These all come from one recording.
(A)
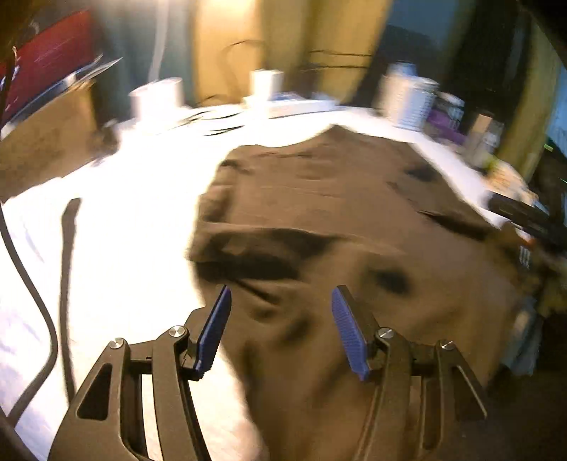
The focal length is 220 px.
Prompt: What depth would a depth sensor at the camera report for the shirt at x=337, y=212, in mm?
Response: 225 millimeters

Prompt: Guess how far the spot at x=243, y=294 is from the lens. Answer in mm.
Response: 154 millimeters

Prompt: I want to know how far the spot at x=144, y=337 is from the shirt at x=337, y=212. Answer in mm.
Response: 214 millimeters

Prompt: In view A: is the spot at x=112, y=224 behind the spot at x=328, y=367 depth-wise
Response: Yes

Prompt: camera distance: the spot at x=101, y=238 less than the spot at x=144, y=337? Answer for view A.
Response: No

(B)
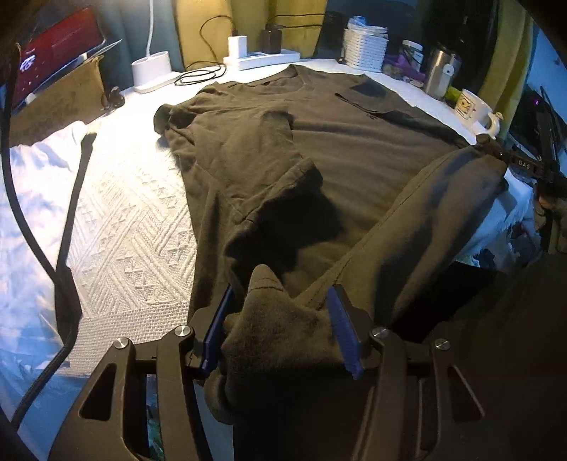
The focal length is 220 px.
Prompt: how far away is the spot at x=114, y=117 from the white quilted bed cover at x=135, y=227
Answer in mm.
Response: 295 millimeters

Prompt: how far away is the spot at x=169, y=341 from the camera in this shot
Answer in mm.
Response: 65 millimeters

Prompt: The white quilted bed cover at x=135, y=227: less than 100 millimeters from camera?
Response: No

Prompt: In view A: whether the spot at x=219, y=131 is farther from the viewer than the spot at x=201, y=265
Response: Yes

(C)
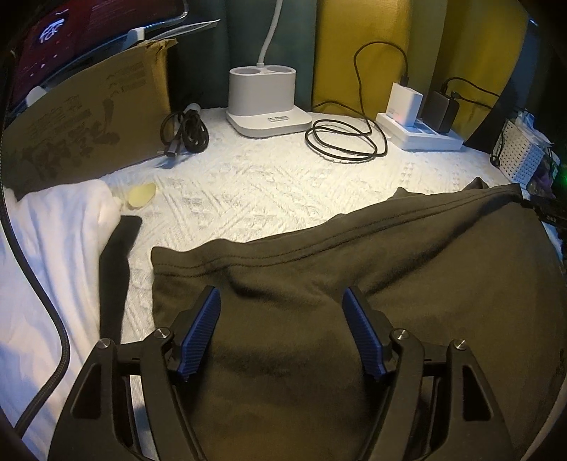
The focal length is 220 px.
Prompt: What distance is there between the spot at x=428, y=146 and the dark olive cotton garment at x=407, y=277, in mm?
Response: 253 millimeters

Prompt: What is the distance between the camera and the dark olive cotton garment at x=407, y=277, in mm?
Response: 127 millimeters

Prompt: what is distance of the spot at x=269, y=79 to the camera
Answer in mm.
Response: 220 millimeters

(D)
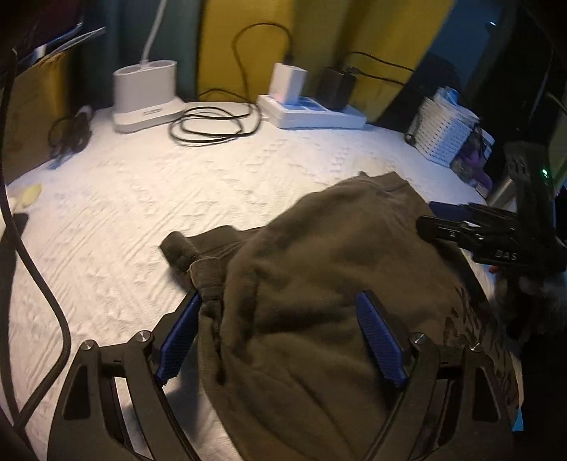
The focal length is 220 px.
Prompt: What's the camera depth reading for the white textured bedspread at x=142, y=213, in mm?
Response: 141 millimeters

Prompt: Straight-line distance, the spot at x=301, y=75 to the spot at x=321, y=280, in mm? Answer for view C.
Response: 288 millimeters

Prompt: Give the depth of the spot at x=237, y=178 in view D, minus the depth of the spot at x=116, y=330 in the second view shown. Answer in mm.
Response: 75 millimeters

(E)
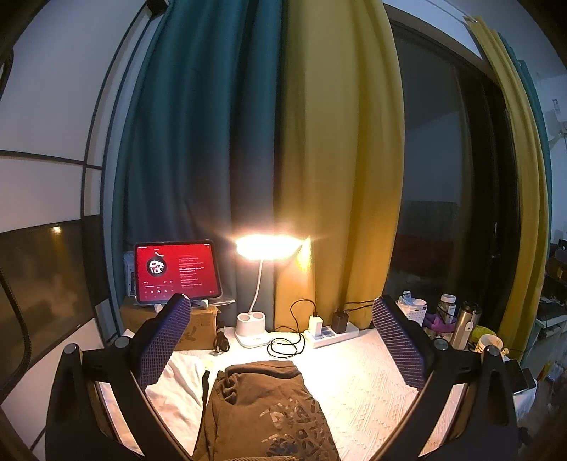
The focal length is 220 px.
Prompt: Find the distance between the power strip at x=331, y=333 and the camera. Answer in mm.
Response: 653 millimeters

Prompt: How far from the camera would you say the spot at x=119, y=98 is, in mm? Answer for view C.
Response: 135 millimeters

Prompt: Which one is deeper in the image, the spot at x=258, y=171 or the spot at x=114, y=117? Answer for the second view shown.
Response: The spot at x=114, y=117

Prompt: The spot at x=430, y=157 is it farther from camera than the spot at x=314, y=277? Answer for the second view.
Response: Yes

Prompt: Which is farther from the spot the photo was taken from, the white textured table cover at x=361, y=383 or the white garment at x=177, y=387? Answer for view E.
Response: The white textured table cover

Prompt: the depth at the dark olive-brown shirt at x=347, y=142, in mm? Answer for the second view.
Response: 232 millimeters

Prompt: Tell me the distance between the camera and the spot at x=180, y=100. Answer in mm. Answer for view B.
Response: 286 millimeters

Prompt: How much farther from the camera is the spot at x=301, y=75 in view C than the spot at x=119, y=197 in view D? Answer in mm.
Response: 111 millimeters

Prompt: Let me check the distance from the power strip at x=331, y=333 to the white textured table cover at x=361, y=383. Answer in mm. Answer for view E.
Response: 223 millimeters

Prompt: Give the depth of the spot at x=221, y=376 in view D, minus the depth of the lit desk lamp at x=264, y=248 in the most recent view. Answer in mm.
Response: -472 millimeters

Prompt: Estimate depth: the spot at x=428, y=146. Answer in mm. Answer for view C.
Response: 259 millimeters

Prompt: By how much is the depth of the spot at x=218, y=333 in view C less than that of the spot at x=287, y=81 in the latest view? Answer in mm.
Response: 391 millimeters

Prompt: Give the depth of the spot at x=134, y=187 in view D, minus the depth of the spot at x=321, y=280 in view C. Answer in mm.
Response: 30 millimeters

